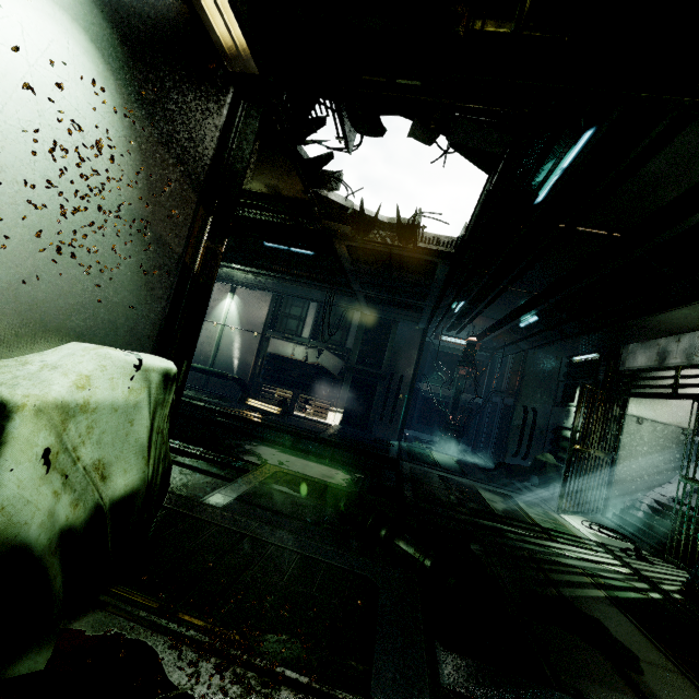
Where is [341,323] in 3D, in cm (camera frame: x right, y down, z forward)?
(-30, -93, 1269)

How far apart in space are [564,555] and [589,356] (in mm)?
7190

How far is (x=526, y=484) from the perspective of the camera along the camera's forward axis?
34.3ft

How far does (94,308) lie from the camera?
2.01 metres

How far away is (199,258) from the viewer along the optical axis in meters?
2.82

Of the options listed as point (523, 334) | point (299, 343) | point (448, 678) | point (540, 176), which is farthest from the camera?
point (299, 343)

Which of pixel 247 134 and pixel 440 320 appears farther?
pixel 440 320

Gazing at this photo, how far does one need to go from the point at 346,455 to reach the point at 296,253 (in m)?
5.70

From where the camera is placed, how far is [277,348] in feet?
45.1

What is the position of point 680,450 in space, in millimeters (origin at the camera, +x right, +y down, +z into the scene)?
(8062, 2457, 8500)

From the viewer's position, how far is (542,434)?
12133mm

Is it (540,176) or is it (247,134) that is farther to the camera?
(540,176)

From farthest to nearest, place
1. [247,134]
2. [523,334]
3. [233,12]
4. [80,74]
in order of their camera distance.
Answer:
[523,334] → [247,134] → [233,12] → [80,74]

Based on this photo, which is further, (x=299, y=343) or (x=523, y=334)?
(x=299, y=343)

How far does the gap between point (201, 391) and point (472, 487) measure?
32.0 feet

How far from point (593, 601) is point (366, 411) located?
29.9 ft

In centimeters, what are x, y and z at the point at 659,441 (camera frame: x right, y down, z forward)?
(760, 227, 858)

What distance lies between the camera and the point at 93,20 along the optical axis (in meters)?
1.65

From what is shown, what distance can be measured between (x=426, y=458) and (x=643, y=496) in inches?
207

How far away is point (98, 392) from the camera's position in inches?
54.6

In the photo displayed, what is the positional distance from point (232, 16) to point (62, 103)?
1230mm

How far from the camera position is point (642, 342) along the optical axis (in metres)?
8.23

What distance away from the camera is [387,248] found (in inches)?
253
